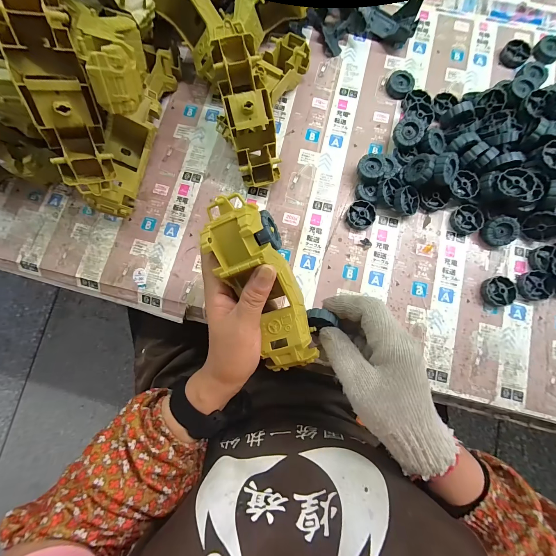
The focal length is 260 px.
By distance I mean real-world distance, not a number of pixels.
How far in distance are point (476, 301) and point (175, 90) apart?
542 millimetres

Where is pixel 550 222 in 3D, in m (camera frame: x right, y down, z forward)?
(0.351, -0.071, 0.335)

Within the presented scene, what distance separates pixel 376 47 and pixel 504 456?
4.171 feet

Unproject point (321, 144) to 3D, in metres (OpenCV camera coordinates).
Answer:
(0.065, -0.200, 0.390)

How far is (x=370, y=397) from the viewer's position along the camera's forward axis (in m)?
0.219

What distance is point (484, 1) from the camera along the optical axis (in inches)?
16.59

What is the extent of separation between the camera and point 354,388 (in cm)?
22.5

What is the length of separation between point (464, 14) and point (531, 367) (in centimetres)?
54.8

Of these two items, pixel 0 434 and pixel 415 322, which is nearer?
pixel 415 322

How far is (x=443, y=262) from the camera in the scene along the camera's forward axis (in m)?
0.362

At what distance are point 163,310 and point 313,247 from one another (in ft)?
0.746

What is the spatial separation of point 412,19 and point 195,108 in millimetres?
364

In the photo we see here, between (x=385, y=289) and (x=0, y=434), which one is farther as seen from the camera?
(x=0, y=434)

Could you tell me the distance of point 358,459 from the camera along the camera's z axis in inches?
9.77

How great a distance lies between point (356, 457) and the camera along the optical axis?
25.1 centimetres

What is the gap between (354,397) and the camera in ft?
0.738

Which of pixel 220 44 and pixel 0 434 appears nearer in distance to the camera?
pixel 220 44

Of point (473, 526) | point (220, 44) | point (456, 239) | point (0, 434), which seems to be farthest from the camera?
point (0, 434)

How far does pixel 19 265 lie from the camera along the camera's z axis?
1.261ft

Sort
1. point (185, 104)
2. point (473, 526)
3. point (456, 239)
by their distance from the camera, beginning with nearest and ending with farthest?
point (473, 526) < point (456, 239) < point (185, 104)

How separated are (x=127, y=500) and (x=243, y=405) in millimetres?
129

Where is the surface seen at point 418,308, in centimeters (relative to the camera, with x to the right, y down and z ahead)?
(19.0, 4.1, 35.1)

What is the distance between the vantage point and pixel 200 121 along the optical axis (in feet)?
1.319
